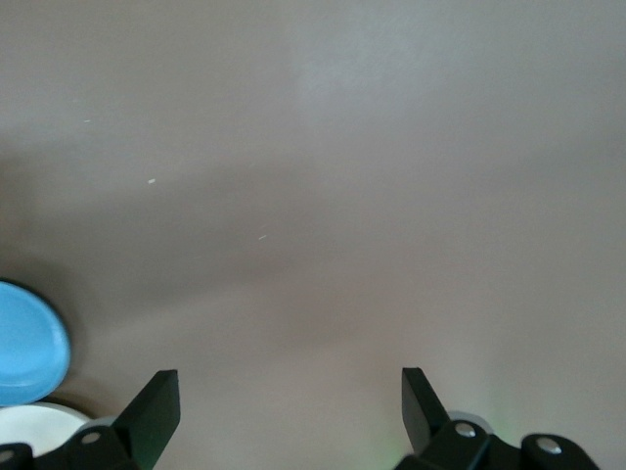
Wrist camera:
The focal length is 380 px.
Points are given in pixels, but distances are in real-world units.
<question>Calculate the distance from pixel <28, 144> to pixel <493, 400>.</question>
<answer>30.5in</answer>
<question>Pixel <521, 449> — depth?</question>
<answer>3.9in</answer>
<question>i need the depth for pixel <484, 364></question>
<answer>23.5in</answer>
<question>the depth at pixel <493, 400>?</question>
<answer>24.4in</answer>
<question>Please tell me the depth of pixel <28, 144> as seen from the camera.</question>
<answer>18.4in</answer>
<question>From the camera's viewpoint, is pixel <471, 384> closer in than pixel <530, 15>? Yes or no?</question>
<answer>no</answer>
